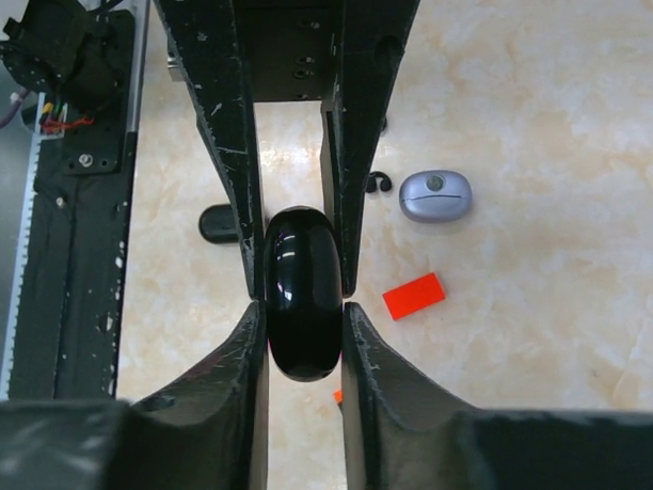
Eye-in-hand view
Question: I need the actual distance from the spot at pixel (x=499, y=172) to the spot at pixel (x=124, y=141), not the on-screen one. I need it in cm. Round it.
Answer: 39 cm

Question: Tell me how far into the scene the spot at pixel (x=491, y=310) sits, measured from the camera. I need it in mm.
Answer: 405 mm

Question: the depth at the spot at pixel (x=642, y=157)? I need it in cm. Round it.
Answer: 41 cm

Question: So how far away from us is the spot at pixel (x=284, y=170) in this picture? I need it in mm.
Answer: 466 mm

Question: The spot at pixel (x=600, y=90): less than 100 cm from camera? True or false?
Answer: True

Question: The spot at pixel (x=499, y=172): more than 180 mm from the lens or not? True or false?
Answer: True

